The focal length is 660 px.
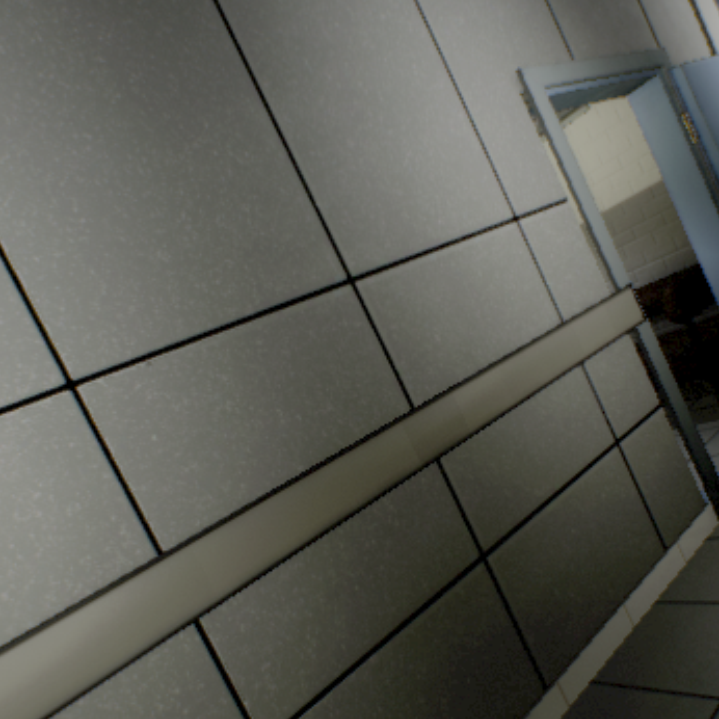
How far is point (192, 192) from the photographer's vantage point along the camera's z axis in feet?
6.37

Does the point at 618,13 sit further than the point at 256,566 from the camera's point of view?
Yes

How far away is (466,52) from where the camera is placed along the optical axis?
9.31 ft

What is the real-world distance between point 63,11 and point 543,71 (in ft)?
6.63

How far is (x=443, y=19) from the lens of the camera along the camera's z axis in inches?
111

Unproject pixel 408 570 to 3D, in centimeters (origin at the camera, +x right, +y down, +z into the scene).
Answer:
(15, 65, 197)

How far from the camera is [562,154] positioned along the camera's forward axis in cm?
297

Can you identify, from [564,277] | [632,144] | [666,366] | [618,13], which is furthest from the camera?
[632,144]

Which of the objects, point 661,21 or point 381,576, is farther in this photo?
point 661,21

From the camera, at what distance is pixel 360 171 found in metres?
2.32

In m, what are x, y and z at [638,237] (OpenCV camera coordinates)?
(2.09, -0.89, 5.01)

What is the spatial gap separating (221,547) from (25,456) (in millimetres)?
493

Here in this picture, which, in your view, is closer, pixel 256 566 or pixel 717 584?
pixel 256 566

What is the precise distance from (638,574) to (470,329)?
47.4 inches

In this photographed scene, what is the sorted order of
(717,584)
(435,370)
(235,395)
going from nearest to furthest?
(235,395) → (435,370) → (717,584)

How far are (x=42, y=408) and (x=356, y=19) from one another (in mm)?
1795

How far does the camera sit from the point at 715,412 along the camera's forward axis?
177 inches

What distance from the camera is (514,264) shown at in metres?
2.64

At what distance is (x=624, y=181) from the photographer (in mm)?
4958

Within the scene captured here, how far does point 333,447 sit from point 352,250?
665mm

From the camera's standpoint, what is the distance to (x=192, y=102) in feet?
6.65

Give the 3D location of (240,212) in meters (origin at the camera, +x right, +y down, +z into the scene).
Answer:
(-0.35, -0.42, 2.01)

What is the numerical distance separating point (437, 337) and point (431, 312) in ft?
0.30
